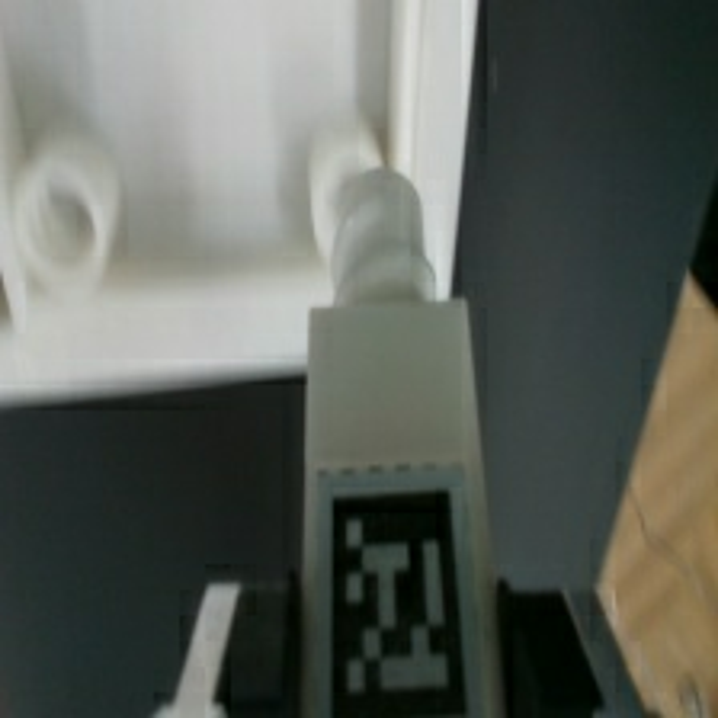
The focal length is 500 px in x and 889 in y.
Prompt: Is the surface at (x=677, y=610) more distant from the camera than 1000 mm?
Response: yes

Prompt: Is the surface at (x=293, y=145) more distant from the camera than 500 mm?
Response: no

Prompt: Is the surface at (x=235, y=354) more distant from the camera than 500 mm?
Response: no

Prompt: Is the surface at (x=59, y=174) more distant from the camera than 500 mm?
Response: no

